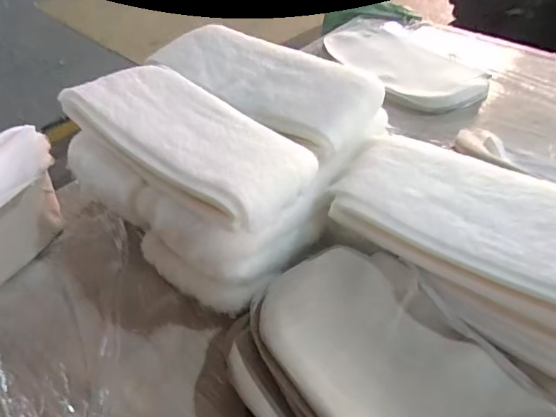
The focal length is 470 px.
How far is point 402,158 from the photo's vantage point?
2.542ft

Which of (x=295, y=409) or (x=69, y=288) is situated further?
(x=69, y=288)

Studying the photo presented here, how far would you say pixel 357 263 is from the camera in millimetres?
696

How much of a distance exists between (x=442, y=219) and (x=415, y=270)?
3.71 inches

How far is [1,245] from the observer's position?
0.779m

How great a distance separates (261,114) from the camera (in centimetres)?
80.4

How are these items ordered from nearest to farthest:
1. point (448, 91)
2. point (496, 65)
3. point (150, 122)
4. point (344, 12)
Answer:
point (150, 122), point (448, 91), point (496, 65), point (344, 12)

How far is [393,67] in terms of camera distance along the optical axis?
133.8 cm

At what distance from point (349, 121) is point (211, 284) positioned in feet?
1.139

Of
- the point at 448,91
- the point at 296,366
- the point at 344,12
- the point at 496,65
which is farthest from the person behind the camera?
the point at 344,12

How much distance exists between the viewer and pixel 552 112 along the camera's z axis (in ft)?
3.796

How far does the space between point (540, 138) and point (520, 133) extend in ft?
0.147

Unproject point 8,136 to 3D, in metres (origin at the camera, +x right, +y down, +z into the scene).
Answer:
(-0.451, -0.121, 0.747)

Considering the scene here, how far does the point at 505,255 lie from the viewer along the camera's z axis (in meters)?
0.642

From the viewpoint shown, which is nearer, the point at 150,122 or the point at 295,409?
the point at 295,409

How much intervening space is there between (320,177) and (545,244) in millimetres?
324

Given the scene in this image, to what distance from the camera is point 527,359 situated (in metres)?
0.662

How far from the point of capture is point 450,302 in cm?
70.6

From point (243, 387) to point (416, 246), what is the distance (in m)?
0.304

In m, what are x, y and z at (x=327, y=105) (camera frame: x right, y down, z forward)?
(0.082, -0.173, 0.793)

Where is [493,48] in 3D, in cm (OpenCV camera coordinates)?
(62.6, -46.6, 141.6)

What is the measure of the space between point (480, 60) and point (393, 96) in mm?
404

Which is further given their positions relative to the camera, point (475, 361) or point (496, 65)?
point (496, 65)
